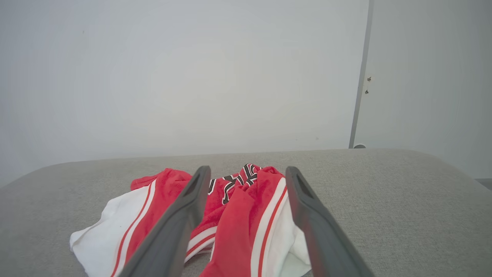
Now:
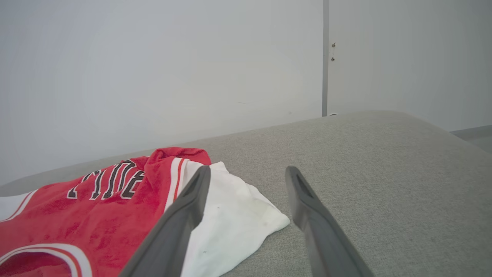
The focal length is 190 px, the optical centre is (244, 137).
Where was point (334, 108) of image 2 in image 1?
[362, 139]
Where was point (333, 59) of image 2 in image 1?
[366, 92]
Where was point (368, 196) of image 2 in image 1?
[394, 241]
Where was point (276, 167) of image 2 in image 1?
hidden
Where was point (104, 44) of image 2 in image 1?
[156, 56]
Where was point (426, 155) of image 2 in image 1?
[455, 207]
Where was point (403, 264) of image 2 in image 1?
out of view
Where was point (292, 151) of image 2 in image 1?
[320, 181]
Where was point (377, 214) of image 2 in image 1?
[402, 260]
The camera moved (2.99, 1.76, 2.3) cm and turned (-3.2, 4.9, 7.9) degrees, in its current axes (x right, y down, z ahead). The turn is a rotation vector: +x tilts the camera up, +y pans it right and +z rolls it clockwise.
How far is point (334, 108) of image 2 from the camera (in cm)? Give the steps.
Same point in image 1: (362, 139)
Lens distortion: small
With the camera's turn undone = (362, 139) rotated by (3.2, -4.9, -7.9) degrees = (339, 114)
Parallax in y = 114 − 108 = 6 px, too small to triangulate
Depth by eye ≈ 58.8 cm
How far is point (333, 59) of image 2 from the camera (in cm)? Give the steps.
Same point in image 1: (366, 92)
Lens distortion: small
With the camera's turn undone = (366, 92) rotated by (3.2, -4.9, -7.9) degrees = (338, 68)
Parallax in y = 68 − 59 = 9 px, too small to triangulate
Depth by eye ≈ 51.8 cm
